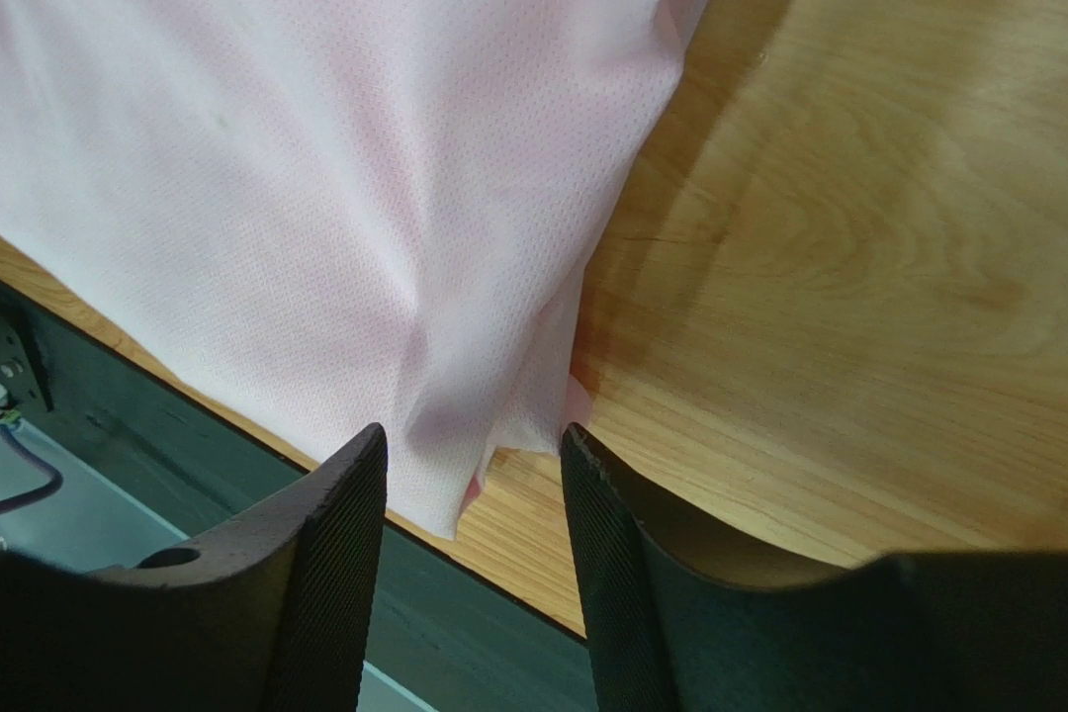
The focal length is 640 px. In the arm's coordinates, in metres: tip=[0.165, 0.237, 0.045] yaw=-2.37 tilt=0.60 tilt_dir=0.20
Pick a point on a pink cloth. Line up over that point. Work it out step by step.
Pink cloth: pixel (311, 179)
Going straight down, the gripper lands at: (500, 402)
Offset right in the picture ≈ -0.067 m
Offset up in the picture ≈ 0.042 m
Picture right, in the arm's axes = (cos(yaw), sin(yaw)) = (cos(-2.37), sin(-2.37)) = (-0.717, -0.697)
Picture up, in the arm's axes = (-sin(yaw), cos(yaw)) = (0.697, -0.717)
Move = offset right × picture right + offset up × picture up = -0.067 × (-0.717, -0.697) + 0.042 × (0.697, -0.717) = (0.077, 0.017) m
Target = tip + move = (0.165, 0.237) + (0.077, 0.017) = (0.242, 0.254) m
Length of the move = √(0.077² + 0.017²) = 0.079 m
Lined up before the move (within 0.02 m)? 0.079 ≥ 0.02, so no
